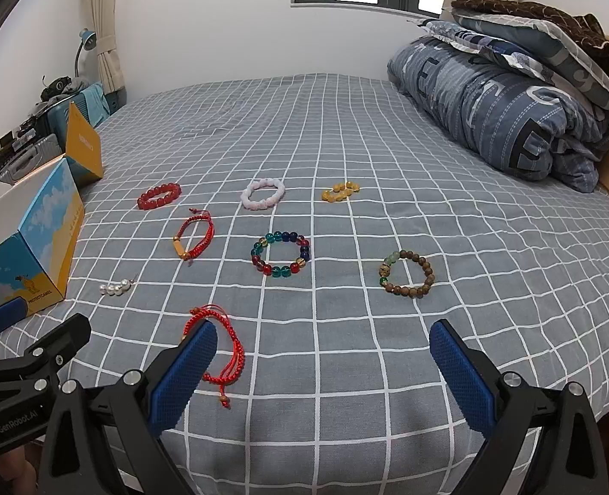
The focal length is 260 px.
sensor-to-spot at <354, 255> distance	0.280 m
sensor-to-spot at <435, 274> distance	0.254 m
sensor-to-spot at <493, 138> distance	0.434 m
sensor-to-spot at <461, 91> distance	0.499 m
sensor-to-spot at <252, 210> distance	0.343 m
